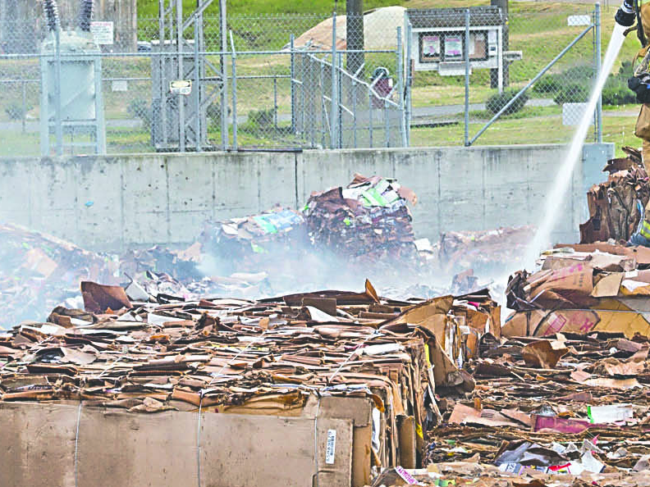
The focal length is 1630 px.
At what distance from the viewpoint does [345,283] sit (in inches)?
629

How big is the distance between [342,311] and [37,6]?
26.1 m

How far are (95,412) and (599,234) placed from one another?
8.21 meters

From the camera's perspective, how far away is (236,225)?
17100 millimetres

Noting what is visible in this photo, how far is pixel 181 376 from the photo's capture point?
5.50 meters

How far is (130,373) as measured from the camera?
5593 mm

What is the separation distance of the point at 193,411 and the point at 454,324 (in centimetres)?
183

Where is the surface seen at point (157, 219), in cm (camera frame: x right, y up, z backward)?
(-189, 27, -1839)

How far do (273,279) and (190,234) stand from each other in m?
2.59

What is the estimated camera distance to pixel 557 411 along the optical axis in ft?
20.7

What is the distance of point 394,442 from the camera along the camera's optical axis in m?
5.43

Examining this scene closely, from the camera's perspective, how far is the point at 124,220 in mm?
18312

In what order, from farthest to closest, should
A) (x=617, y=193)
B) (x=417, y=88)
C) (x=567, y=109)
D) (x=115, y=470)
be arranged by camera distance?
(x=417, y=88) > (x=567, y=109) > (x=617, y=193) > (x=115, y=470)

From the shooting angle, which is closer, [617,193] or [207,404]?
[207,404]

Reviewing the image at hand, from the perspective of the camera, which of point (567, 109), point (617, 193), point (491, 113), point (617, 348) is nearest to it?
point (617, 348)

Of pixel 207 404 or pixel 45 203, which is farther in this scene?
pixel 45 203

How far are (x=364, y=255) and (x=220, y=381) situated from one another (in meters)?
11.3

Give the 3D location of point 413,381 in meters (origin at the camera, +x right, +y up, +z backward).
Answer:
(0.32, -0.50, -5.86)

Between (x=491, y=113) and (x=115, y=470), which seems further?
(x=491, y=113)

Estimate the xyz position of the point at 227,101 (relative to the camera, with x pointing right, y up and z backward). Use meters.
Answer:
(-1.21, 1.77, -20.13)

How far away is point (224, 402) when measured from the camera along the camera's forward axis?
17.0ft

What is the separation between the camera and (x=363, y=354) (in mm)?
5809

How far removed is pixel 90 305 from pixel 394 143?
16.5 metres
